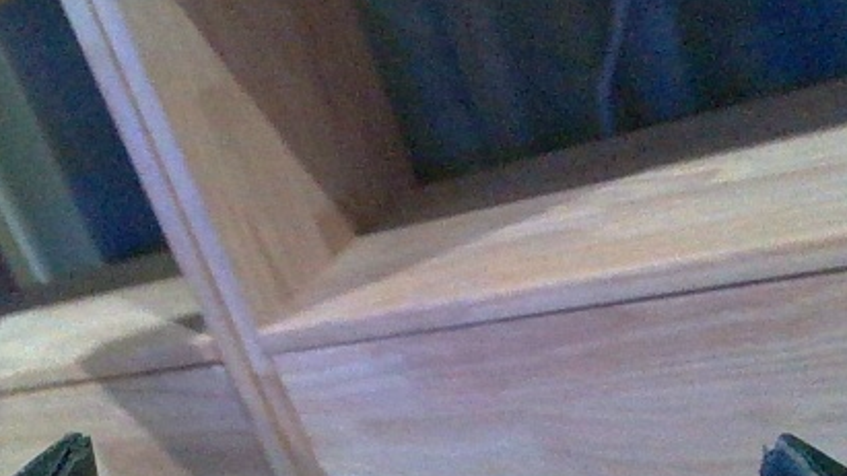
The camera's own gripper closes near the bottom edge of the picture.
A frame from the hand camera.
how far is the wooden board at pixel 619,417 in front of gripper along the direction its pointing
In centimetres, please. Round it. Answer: 27
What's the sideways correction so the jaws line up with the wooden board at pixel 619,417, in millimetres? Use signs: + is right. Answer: 133
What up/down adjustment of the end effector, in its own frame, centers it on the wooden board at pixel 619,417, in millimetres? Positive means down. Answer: 216
